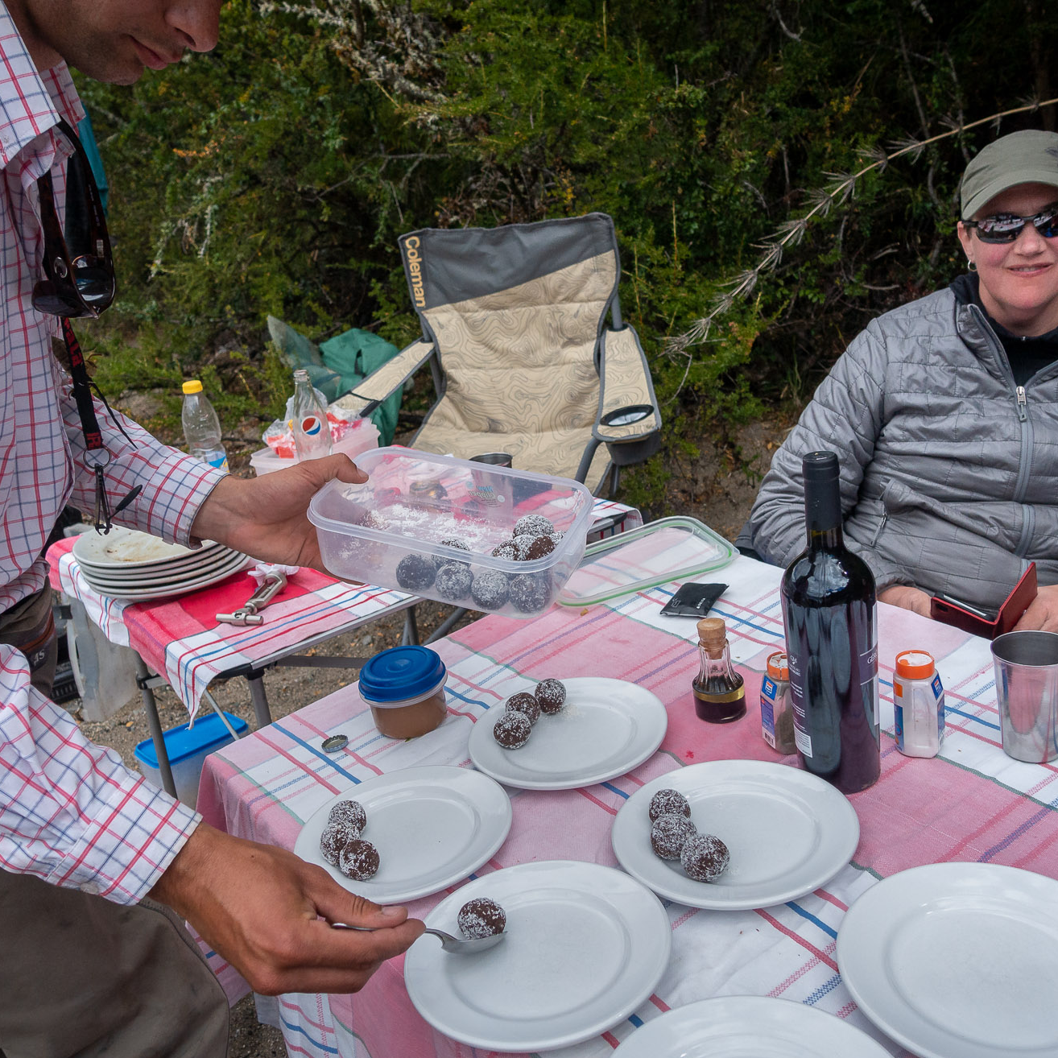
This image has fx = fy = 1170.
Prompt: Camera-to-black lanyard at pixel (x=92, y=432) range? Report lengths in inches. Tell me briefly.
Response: I'd say 49.9 inches.

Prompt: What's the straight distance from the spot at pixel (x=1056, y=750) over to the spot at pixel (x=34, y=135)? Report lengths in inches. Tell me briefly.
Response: Straight line: 39.4 inches.

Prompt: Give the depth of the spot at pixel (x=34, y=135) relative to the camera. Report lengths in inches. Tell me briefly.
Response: Approximately 35.8 inches.

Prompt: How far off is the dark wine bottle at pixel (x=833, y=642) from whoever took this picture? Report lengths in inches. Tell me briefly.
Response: Maybe 37.2 inches.

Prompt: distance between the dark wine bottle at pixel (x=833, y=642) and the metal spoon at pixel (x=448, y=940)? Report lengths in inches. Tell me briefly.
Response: About 15.2 inches.

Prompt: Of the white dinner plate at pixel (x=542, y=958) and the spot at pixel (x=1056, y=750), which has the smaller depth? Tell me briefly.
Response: Going with the white dinner plate at pixel (x=542, y=958).

